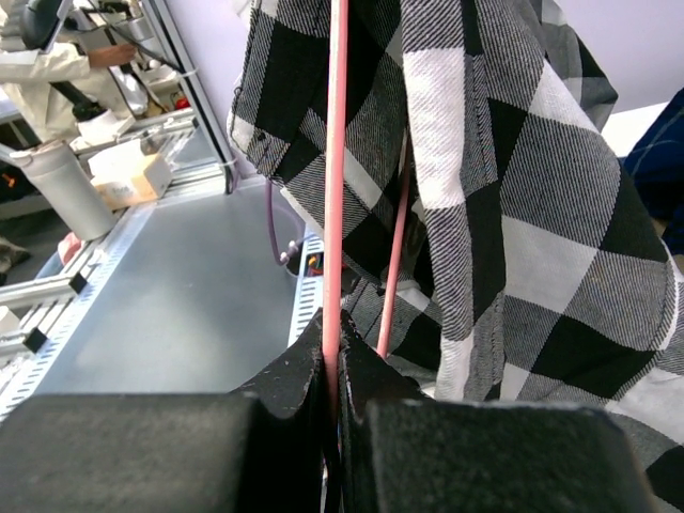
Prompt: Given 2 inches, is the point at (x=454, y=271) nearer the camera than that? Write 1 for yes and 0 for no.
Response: 0

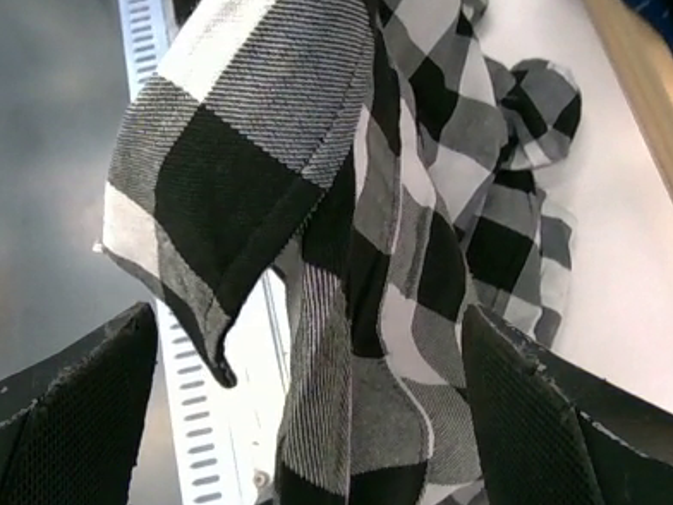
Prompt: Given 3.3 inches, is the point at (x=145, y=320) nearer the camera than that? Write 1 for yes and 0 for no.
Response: 0

